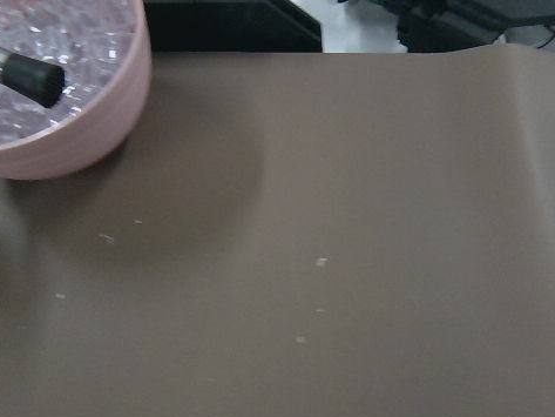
Point (447, 387) is how far from point (173, 284), in centimetres?
The distance is about 20.7 cm.
Which would the camera see as farther away: point (70, 388) or point (369, 132)?
It would be point (369, 132).
Point (140, 60) — depth, in centimetres?
It's 38.2 cm away.
What is the depth value of point (447, 387), in centimetres?
34.9 cm, roughly.
